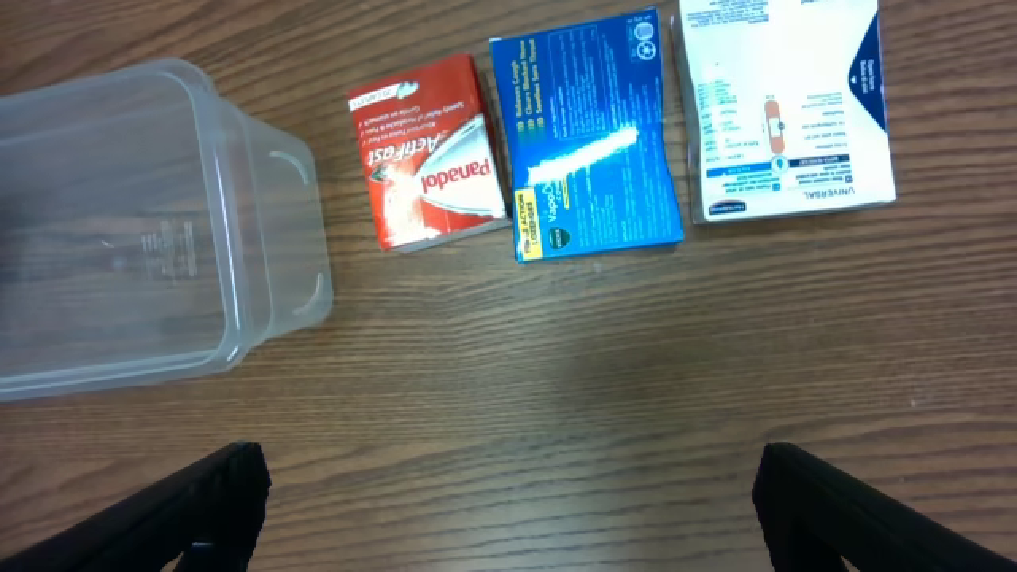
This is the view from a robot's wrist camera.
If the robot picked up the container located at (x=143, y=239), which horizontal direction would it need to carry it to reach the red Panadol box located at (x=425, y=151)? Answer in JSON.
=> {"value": "right"}
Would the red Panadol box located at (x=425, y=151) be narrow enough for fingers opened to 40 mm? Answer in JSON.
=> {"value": false}
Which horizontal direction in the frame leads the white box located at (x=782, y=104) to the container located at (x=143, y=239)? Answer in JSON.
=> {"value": "left"}
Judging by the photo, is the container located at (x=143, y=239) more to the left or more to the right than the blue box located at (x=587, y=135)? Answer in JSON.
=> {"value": "left"}
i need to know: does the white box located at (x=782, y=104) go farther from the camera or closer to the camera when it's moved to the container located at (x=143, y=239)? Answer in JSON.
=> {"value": "farther"}
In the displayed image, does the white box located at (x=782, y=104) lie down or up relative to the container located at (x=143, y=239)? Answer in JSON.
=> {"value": "up"}
